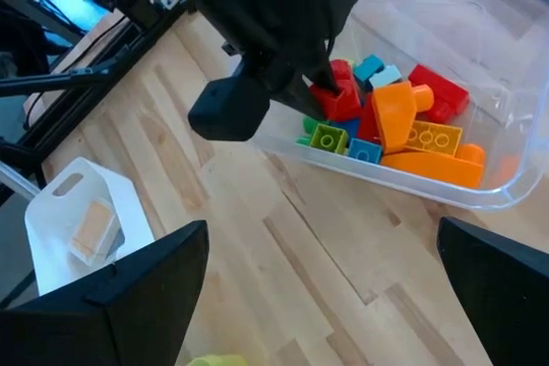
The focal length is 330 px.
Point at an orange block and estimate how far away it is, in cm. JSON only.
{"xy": [438, 167], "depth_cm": 31.9}
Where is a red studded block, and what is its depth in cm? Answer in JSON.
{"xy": [334, 102], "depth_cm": 30.5}
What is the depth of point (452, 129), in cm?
33.1
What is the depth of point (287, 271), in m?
0.393
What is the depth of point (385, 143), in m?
0.326
